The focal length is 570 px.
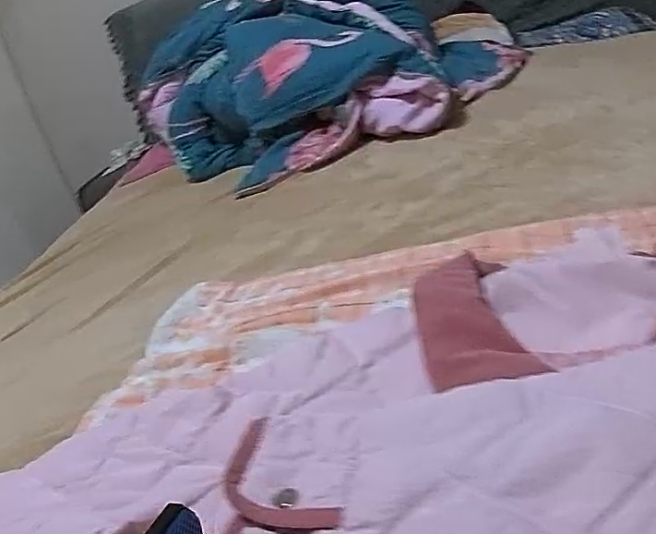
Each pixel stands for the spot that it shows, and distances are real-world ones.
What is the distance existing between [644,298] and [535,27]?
1.542m

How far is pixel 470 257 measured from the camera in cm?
44.2

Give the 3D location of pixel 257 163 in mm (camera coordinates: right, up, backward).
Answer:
(-140, 203, -1095)

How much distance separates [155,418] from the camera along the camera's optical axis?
43.2 cm

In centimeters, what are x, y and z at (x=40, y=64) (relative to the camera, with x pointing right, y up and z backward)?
(-145.2, 103.6, -243.3)

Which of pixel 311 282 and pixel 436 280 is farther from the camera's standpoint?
pixel 311 282

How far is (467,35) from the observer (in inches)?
59.88

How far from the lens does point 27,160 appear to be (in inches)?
99.44

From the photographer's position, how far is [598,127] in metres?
0.761

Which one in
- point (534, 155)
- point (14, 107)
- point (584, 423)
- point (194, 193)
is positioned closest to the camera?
point (584, 423)

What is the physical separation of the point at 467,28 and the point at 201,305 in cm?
129.4

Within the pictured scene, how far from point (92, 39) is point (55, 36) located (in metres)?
0.237

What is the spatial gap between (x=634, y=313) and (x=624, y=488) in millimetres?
185

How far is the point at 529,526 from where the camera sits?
20.3cm

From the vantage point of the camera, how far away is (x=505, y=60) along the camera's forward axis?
1216 mm

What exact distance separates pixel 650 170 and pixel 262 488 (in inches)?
22.14

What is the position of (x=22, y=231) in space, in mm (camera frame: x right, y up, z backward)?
(-1470, 220, -2438)

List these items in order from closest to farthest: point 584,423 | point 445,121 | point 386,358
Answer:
1. point 584,423
2. point 386,358
3. point 445,121

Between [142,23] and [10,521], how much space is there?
208.0cm

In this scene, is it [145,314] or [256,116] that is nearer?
[145,314]

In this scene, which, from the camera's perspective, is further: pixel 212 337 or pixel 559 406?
pixel 212 337

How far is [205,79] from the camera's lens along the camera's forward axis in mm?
1373

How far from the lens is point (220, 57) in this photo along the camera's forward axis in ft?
4.484
